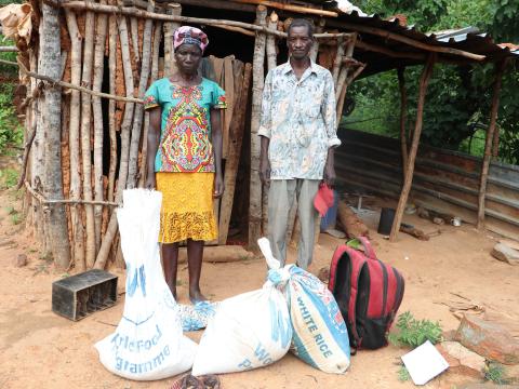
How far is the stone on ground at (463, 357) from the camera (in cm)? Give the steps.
Edges: (435, 345), (484, 375)
Real size ≈ 33.5 cm
Apparent size = √((484 - 435)² + (375 - 345)²) = 57 px
Focal length ≈ 440 px
Distance from the camera = focal length × real size / apparent size = 440 × 33.5 / 57 = 258.6 cm
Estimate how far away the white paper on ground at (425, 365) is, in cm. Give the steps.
Edges: (408, 373), (440, 353)
Real size ≈ 22.5 cm
Apparent size = √((440 - 408)² + (373 - 353)²) = 38 px
Distance from the camera = focal length × real size / apparent size = 440 × 22.5 / 38 = 260.5 cm
